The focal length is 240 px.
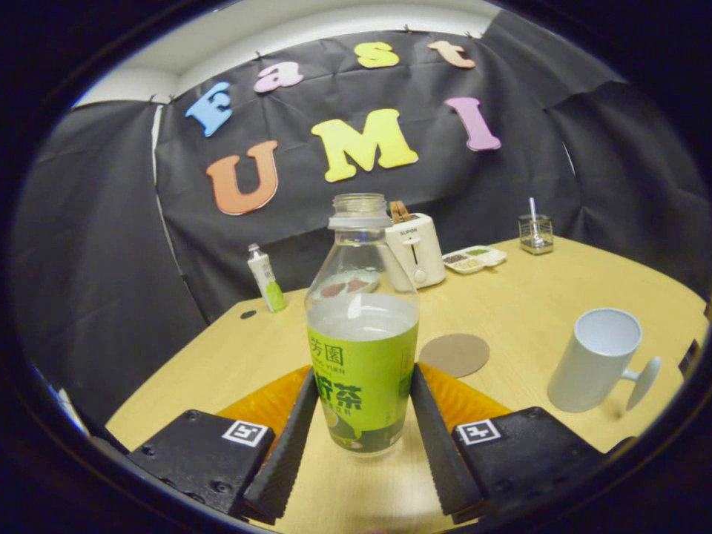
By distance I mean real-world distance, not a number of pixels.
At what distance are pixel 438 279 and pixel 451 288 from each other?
0.123ft

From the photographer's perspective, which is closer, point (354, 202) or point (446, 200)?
point (354, 202)

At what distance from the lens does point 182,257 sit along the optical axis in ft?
2.71

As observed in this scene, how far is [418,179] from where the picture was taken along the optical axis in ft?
2.57

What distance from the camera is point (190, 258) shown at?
84.5 centimetres

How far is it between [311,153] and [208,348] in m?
0.81

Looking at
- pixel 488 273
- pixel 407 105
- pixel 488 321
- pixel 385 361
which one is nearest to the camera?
pixel 385 361

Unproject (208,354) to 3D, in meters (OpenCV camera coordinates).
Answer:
(-0.363, 0.240, 0.463)

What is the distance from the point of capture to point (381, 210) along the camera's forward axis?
120 millimetres

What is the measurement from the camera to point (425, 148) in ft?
2.46

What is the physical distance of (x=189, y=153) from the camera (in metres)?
0.75

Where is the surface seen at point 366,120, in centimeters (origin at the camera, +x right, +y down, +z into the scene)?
(3.3, -63.9, 74.2)

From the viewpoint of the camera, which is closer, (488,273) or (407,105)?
(488,273)

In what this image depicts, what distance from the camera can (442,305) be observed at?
0.43m

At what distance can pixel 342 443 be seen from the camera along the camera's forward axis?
122 millimetres

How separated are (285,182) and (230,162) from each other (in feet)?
0.94

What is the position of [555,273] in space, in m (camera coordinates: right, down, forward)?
(0.436, 0.013, 0.386)

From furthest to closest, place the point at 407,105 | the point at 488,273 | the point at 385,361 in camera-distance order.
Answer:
the point at 407,105 → the point at 488,273 → the point at 385,361

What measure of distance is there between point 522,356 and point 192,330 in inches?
43.08

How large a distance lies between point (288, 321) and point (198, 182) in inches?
31.08

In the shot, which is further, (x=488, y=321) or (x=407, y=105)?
(x=407, y=105)

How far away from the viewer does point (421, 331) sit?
0.37 meters

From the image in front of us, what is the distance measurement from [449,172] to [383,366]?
856 mm
